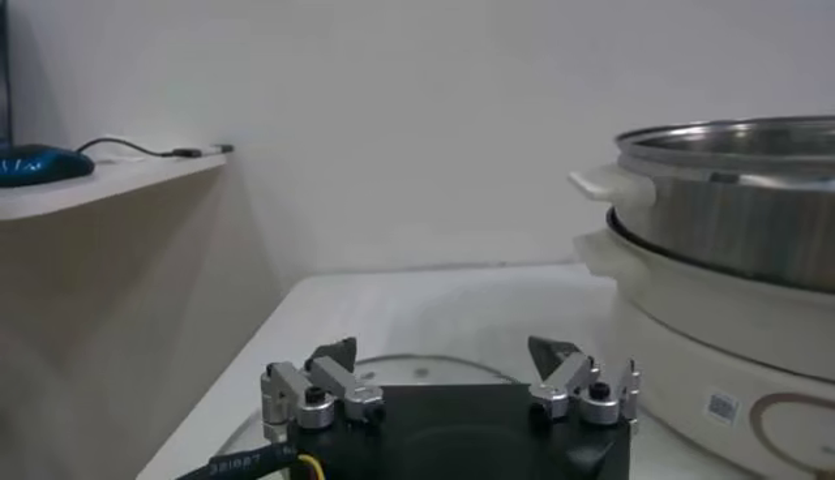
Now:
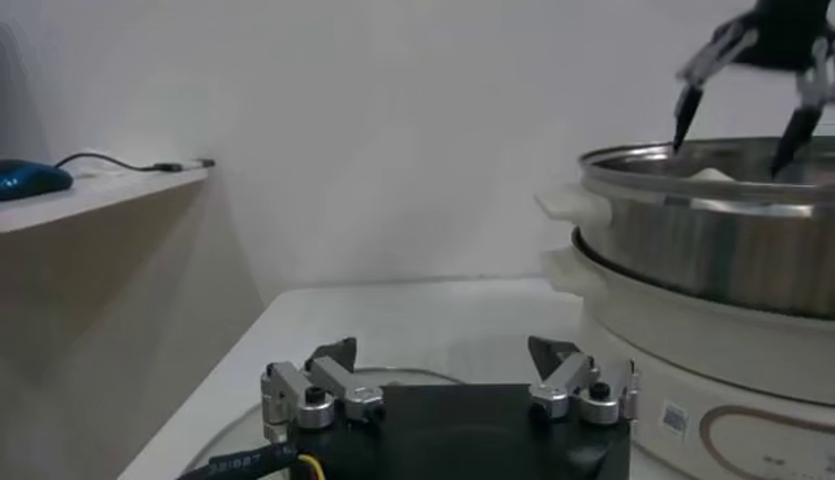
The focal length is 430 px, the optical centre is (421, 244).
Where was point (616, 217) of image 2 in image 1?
[660, 196]
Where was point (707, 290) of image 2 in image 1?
[762, 271]
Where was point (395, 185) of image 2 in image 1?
[415, 171]
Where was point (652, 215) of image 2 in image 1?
[701, 194]
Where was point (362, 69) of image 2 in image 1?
[381, 52]
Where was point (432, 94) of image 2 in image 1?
[453, 77]
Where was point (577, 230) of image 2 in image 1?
[612, 212]
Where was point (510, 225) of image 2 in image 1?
[532, 211]
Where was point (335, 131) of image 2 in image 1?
[354, 116]
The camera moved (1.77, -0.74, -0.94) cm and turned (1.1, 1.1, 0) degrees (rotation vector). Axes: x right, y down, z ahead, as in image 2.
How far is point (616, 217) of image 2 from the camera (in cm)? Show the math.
Same point in image 1: (660, 196)
Lens distortion: small
Without the rotation = (660, 196) rotated by (-1.1, -1.1, 0) degrees = (649, 205)
Shift in x = 649 - 616 = 33 px
Pixels from centre = 649 - 421 = 228 px
Depth = (focal length · move right - pixels from centre · move ahead) / shift = (430 · 1.77 - 228 · (-0.94)) / 33 = (761.1 - (-214.32)) / 33 = 975.42 / 33 = 29.6 cm
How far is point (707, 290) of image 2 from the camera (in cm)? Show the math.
Same point in image 1: (762, 271)
Lens distortion: small
Without the rotation = (762, 271) rotated by (-1.1, -1.1, 0) degrees = (749, 279)
Shift in x = 749 - 707 = 42 px
Pixels from centre = 749 - 421 = 328 px
Depth = (focal length · move right - pixels from centre · move ahead) / shift = (430 · 1.77 - 328 · (-0.94)) / 42 = (761.1 - (-308.32)) / 42 = 1069.42 / 42 = 25.5 cm
